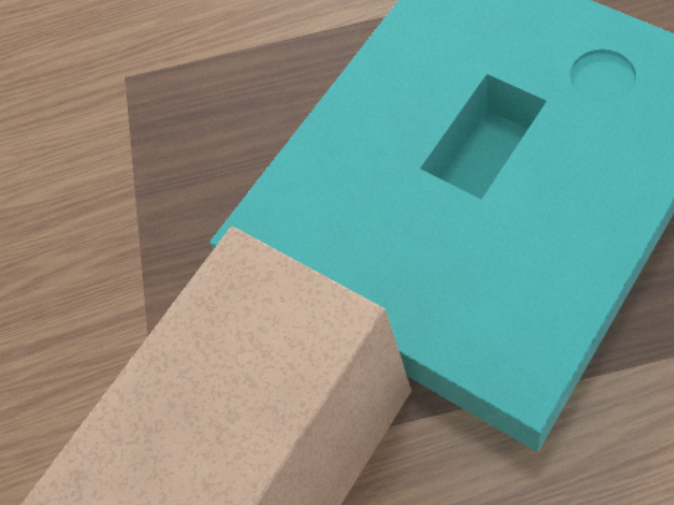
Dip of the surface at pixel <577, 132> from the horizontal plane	0 deg
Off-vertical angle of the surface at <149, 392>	90 deg
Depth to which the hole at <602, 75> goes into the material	3 mm
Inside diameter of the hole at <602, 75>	33 mm
